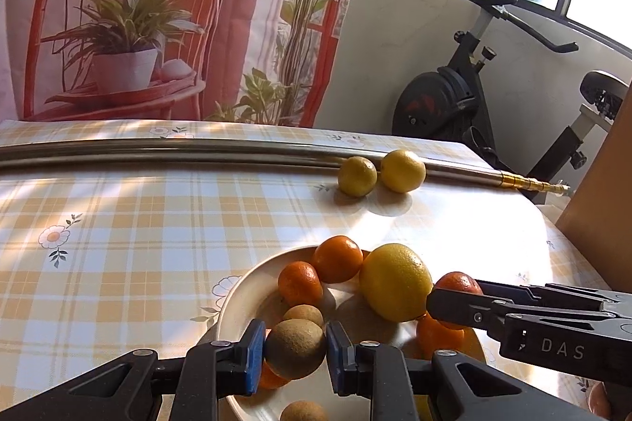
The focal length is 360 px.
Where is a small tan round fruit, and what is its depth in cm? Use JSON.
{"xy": [295, 343], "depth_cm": 13.2}
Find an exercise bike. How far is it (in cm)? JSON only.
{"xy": [443, 104], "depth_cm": 120.8}
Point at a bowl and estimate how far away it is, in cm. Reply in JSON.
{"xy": [253, 296], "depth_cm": 24.9}
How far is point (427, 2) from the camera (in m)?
1.239
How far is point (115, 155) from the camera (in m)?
0.355
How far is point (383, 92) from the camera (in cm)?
150.6
